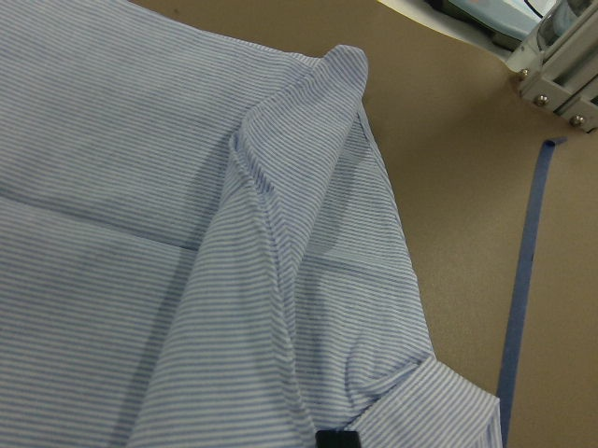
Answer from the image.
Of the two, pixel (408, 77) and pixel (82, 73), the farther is pixel (408, 77).
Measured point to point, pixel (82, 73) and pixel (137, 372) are sixteen centimetres apart.
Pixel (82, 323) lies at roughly nineteen centimetres from the camera.
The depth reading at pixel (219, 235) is twenty centimetres.
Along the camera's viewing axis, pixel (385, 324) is twenty-three centimetres out.
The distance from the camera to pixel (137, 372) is eighteen centimetres.
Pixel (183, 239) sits twenty-two centimetres from the camera.
